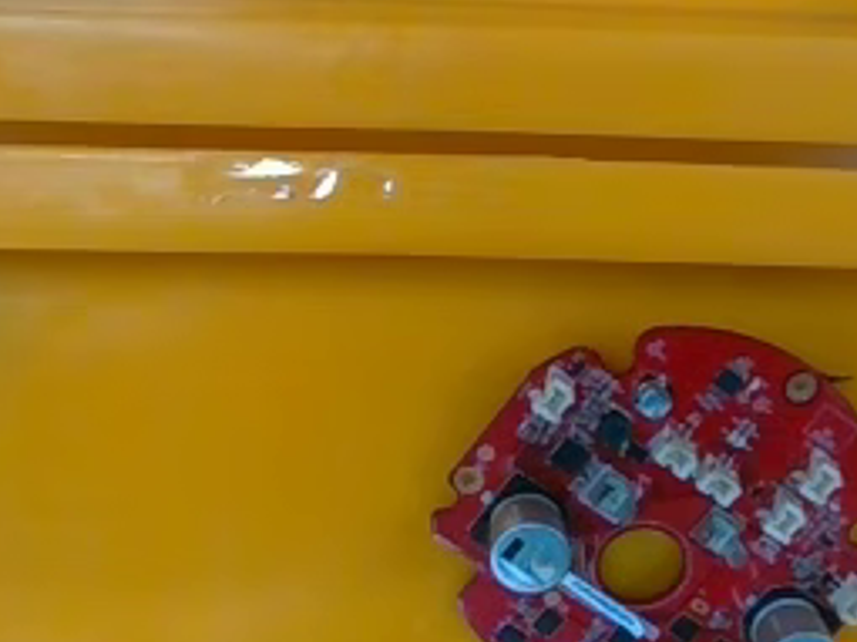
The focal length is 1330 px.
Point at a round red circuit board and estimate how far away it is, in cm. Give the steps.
Pixel: (751, 468)
Opposite edges: (438, 513), (855, 525)
Size in pixels = √((855 − 438)² + (525 − 513)²) = 417 px
True size ≈ 8.7 cm
Distance = focal length × true size / size in pixels = 1330 × 8.7 / 417 = 27.7 cm
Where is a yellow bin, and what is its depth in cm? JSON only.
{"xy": [112, 72], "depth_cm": 18.8}
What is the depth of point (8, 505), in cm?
27.4
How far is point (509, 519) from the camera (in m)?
0.265
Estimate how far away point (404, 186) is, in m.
0.196
